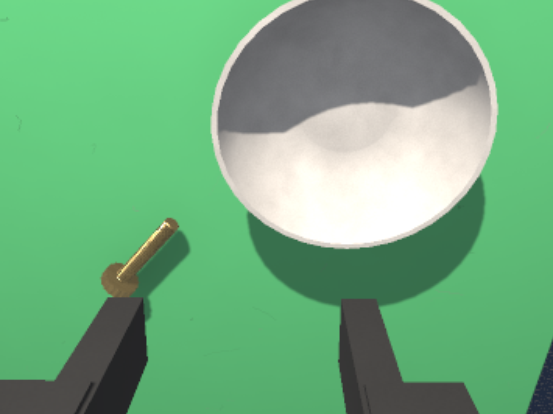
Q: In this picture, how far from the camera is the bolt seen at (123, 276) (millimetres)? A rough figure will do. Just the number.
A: 333
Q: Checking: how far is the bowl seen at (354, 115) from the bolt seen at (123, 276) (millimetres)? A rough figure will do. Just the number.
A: 180
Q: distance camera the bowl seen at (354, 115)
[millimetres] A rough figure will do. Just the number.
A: 282
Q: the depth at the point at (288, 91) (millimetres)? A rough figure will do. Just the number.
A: 275
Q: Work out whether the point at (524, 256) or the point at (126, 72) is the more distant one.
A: point at (524, 256)
